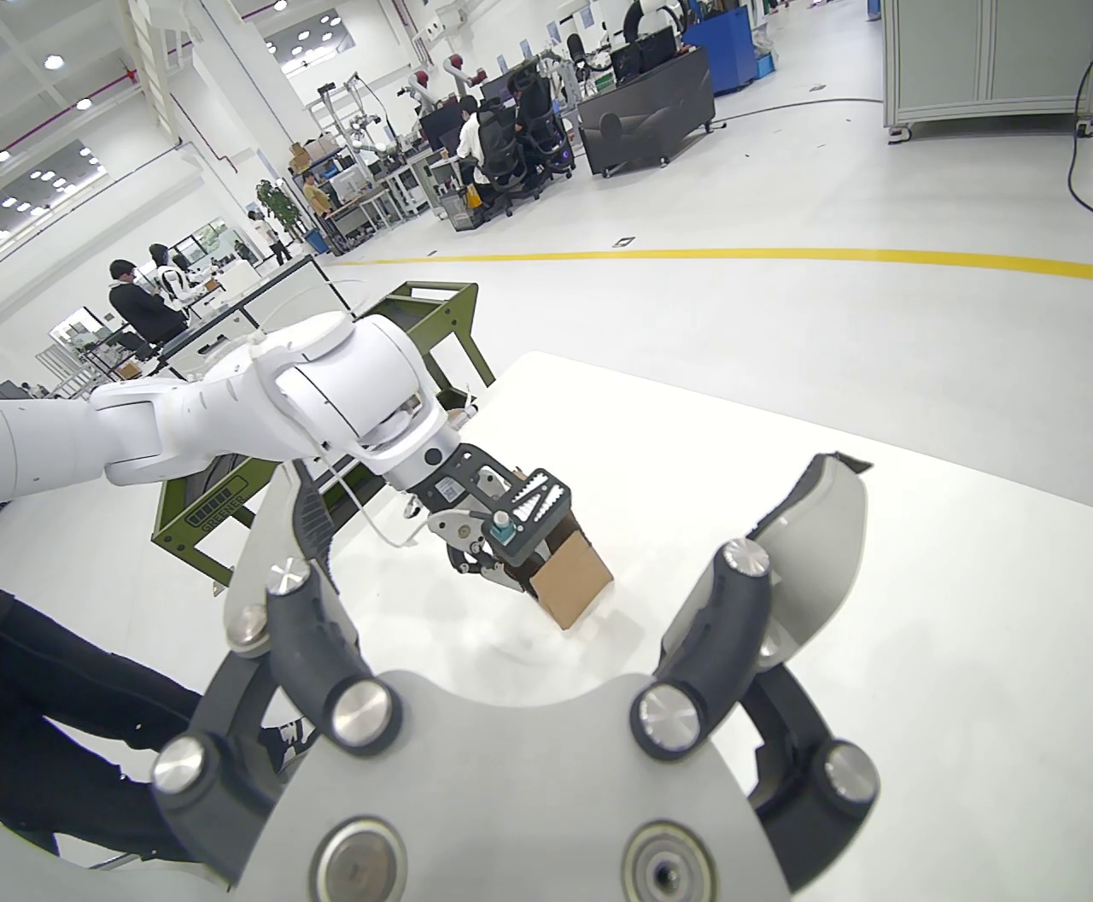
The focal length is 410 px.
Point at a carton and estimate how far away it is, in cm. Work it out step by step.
Position in the image: (575, 583)
Edges: (539, 603), (591, 545)
Span in pixels = √((591 - 539)² + (603 - 545)²) = 78 px
Physical span ≈ 7.8 cm
Depth = focal length × physical span / span in pixels = 410 × 7.8 / 78 = 41.0 cm
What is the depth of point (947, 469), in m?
0.376
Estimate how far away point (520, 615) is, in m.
0.492
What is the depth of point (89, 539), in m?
2.972
